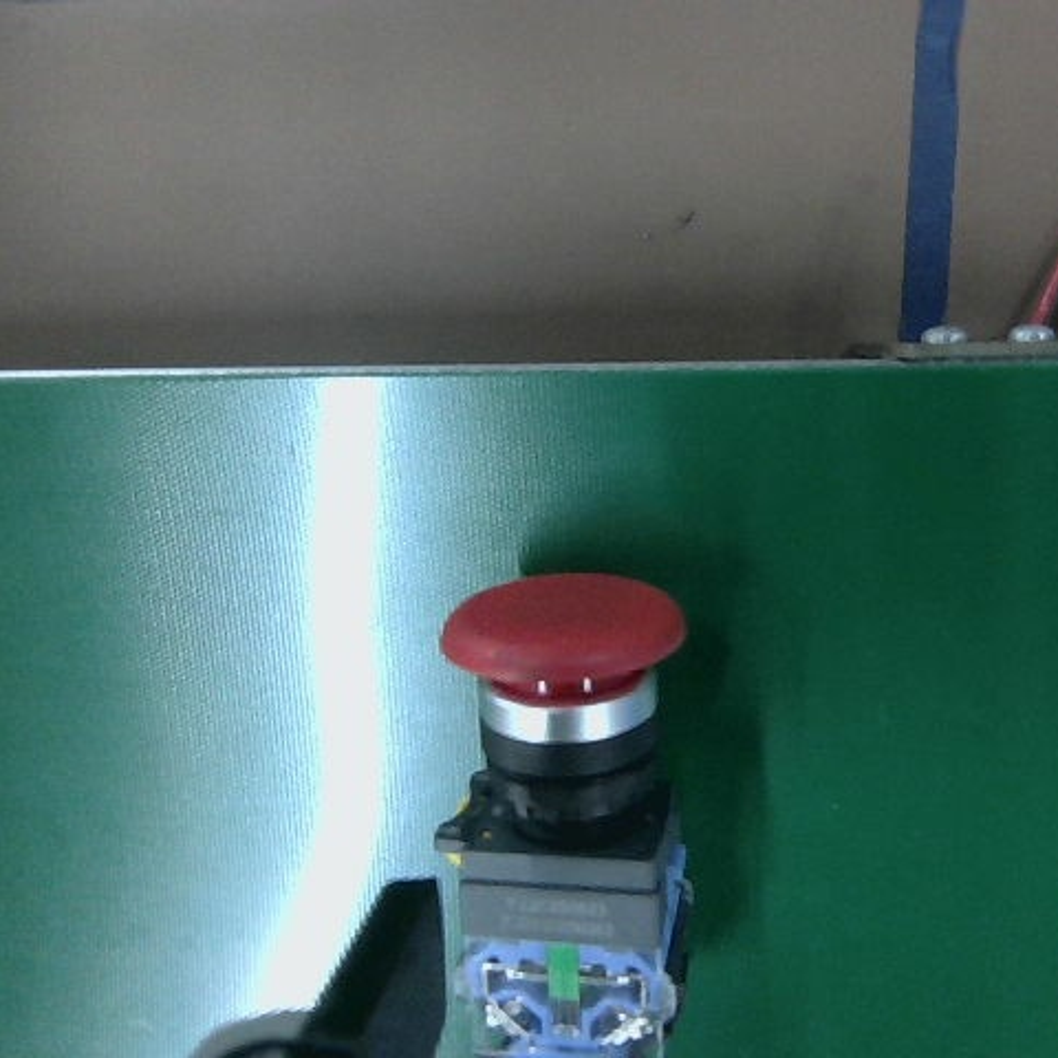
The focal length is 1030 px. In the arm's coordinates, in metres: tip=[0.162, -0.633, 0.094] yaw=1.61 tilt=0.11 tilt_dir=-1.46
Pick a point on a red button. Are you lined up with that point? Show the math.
Red button: pixel (563, 796)
Spot straight below the gripper: (753, 821)
Gap right in the image ≈ -0.027 m
Gap up in the image ≈ 0.018 m
Image right, in the arm's axes = (cos(yaw), sin(yaw)) = (cos(1.61), sin(1.61)) = (-0.039, 0.999)
Image up, in the arm's axes = (-sin(yaw), cos(yaw)) = (-0.999, -0.039)
Move = gap right * image right + gap up * image up = -0.027 * (-0.039, 0.999) + 0.018 * (-0.999, -0.039) = (-0.017, -0.028) m
Target = tip + move = (0.162, -0.633) + (-0.017, -0.028) = (0.145, -0.661) m
Length of the move = sqrt((-0.017)^2 + (-0.028)^2) = 0.033 m
Lined up (within 0.02 m)? 0.033 >= 0.02, so no
